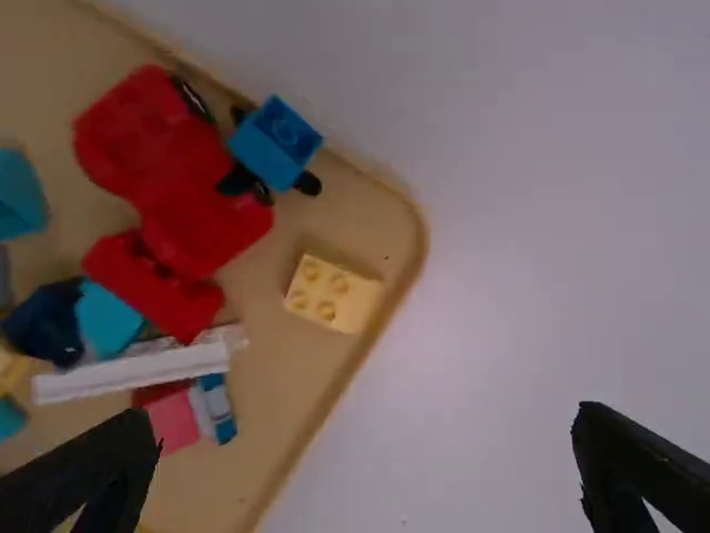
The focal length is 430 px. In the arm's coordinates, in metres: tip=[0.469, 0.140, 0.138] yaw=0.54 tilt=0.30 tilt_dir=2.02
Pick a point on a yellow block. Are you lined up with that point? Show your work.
Yellow block: at (328, 294)
Going straight down, the gripper lands at: (359, 297)
Gap right in the picture ≈ -0.016 m
Gap up in the picture ≈ 0.002 m
Picture right, in the arm's axes = (cos(yaw), sin(yaw)) = (cos(0.54), sin(0.54)) = (0.858, 0.514)
Picture up, in the arm's axes = (-sin(yaw), cos(yaw)) = (-0.514, 0.858)
Move = gap right * picture right + gap up * picture up = -0.016 * (0.858, 0.514) + 0.002 * (-0.514, 0.858) = (-0.015, -0.007) m
Target = tip + move = (0.469, 0.140) + (-0.015, -0.007) = (0.454, 0.133) m
Distance to move = sqrt((-0.015)^2 + (-0.007)^2) = 0.017 m
Lined up (within 0.02 m)? 0.017 < 0.02, so yes
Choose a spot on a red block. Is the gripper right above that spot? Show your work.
Red block: at (181, 305)
Going straight down, the gripper lands at: (359, 297)
Gap right in the picture ≈ -0.087 m
Gap up in the picture ≈ 0.000 m
Picture right, in the arm's axes = (cos(yaw), sin(yaw)) = (cos(0.54), sin(0.54)) = (0.858, 0.514)
Picture up, in the arm's axes = (-sin(yaw), cos(yaw)) = (-0.514, 0.858)
Move = gap right * picture right + gap up * picture up = -0.087 * (0.858, 0.514) + 0.000 * (-0.514, 0.858) = (-0.075, -0.045) m
Target = tip + move = (0.469, 0.140) + (-0.075, -0.045) = (0.394, 0.095) m
Distance to move = sqrt((-0.075)^2 + (-0.045)^2) = 0.087 m
Lined up (within 0.02 m)? 0.087 >= 0.02, so no
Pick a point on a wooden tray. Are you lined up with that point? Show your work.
Wooden tray: at (64, 54)
Going straight down, the gripper lands at: (359, 297)
Gap right in the picture ≈ -0.144 m
Gap up in the picture ≈ 0.122 m
Picture right, in the arm's axes = (cos(yaw), sin(yaw)) = (cos(0.54), sin(0.54)) = (0.858, 0.514)
Picture up, in the arm's axes = (-sin(yaw), cos(yaw)) = (-0.514, 0.858)
Move = gap right * picture right + gap up * picture up = -0.144 * (0.858, 0.514) + 0.122 * (-0.514, 0.858) = (-0.186, 0.031) m
Target = tip + move = (0.469, 0.140) + (-0.186, 0.031) = (0.283, 0.171) m
Distance to move = sqrt((-0.186)^2 + 0.031^2) = 0.189 m
Lined up (within 0.02 m)? 0.189 >= 0.02, so no
